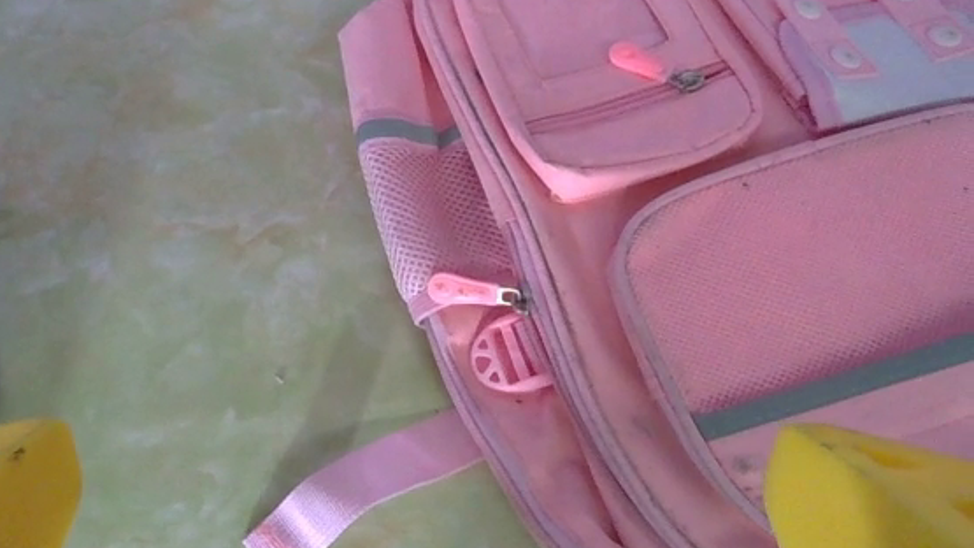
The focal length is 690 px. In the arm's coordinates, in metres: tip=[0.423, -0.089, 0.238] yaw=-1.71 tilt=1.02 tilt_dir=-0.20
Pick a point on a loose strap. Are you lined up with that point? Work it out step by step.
Loose strap: at (358, 489)
Going straight down, the gripper lands at: (364, 525)
Offset right in the picture ~ -0.004 m
Offset up in the picture ~ 0.012 m
Picture right, in the arm's axes = (cos(yaw), sin(yaw)) = (cos(-1.71), sin(-1.71)) = (-0.139, -0.990)
Picture up, in the arm's axes = (-sin(yaw), cos(yaw)) = (0.990, -0.139)
Move = offset right * picture right + offset up * picture up = -0.004 * (-0.139, -0.990) + 0.012 * (0.990, -0.139) = (0.012, 0.002) m
Target = tip + move = (0.423, -0.089) + (0.012, 0.002) = (0.435, -0.087) m
Distance to move = sqrt(0.012**2 + 0.002**2) = 0.012 m
Lined up (within 0.02 m)? 0.012 < 0.02, so yes
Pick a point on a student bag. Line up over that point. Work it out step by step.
Student bag: at (762, 269)
Going straight down, the gripper lands at: (364, 525)
Offset right in the picture ~ 0.150 m
Offset up in the picture ~ 0.089 m
Picture right, in the arm's axes = (cos(yaw), sin(yaw)) = (cos(-1.71), sin(-1.71)) = (-0.139, -0.990)
Picture up, in the arm's axes = (-sin(yaw), cos(yaw)) = (0.990, -0.139)
Move = offset right * picture right + offset up * picture up = 0.150 * (-0.139, -0.990) + 0.089 * (0.990, -0.139) = (0.067, -0.161) m
Target = tip + move = (0.423, -0.089) + (0.067, -0.161) = (0.490, -0.250) m
Distance to move = sqrt(0.067**2 + (-0.161)**2) = 0.174 m
Lined up to begin with (within 0.02 m)? 0.174 >= 0.02, so no
